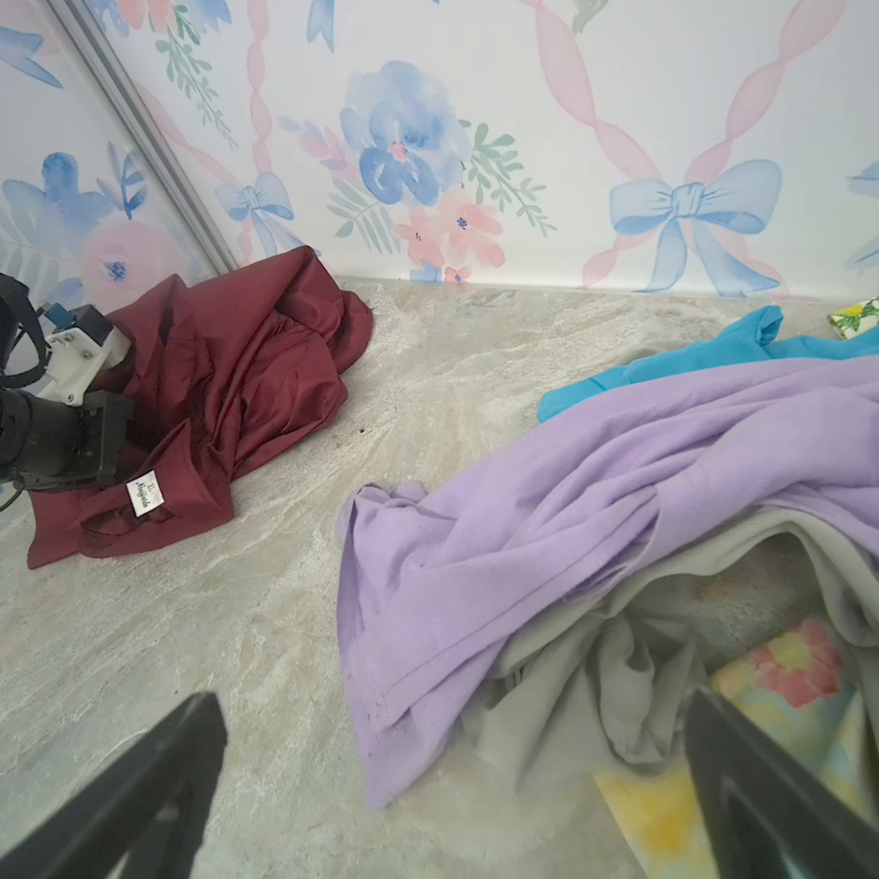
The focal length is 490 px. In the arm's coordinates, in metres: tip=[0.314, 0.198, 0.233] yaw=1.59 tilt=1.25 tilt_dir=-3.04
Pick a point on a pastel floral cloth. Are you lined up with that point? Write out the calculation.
Pastel floral cloth: at (787, 685)
Going straight down, the gripper lands at: (554, 859)
Error right in the image ≈ 0.127 m
Error up in the image ≈ 0.058 m
Image right, in the arm's axes = (cos(yaw), sin(yaw)) = (cos(1.59), sin(1.59)) = (-0.019, 1.000)
Image up, in the arm's axes = (-sin(yaw), cos(yaw)) = (-1.000, -0.019)
Move = error right * image right + error up * image up = 0.127 * (-0.019, 1.000) + 0.058 * (-1.000, -0.019) = (-0.060, 0.126) m
New position = tip + move = (0.314, 0.198) + (-0.060, 0.126) = (0.254, 0.324) m
Length of the move = sqrt((-0.060)^2 + 0.126^2) = 0.140 m
Lined up (within 0.02 m)? 0.140 >= 0.02, so no
